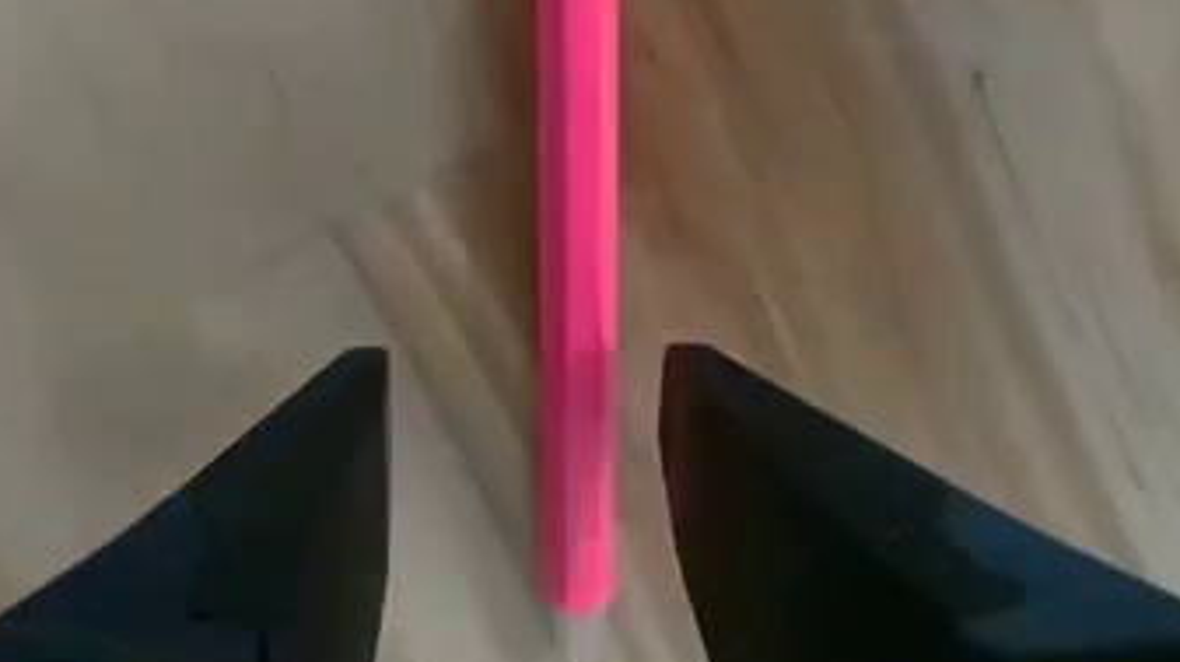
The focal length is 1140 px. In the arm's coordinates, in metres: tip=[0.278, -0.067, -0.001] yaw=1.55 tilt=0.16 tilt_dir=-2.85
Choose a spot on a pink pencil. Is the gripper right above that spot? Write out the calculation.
Pink pencil: pixel (582, 92)
Where the gripper would land: (540, 366)
Gap right in the picture ≈ 0.003 m
Gap up in the picture ≈ 0.028 m
Picture right, in the arm's axes = (cos(yaw), sin(yaw)) = (cos(1.55), sin(1.55)) = (0.021, 1.000)
Picture up, in the arm's axes = (-sin(yaw), cos(yaw)) = (-1.000, 0.021)
Move = gap right * picture right + gap up * picture up = 0.003 * (0.021, 1.000) + 0.028 * (-1.000, 0.021) = (-0.028, 0.004) m
Target = tip + move = (0.278, -0.067) + (-0.028, 0.004) = (0.250, -0.063) m
Distance to move = sqrt((-0.028)^2 + 0.004^2) = 0.028 m
Lined up (within 0.02 m)? 0.028 >= 0.02, so no
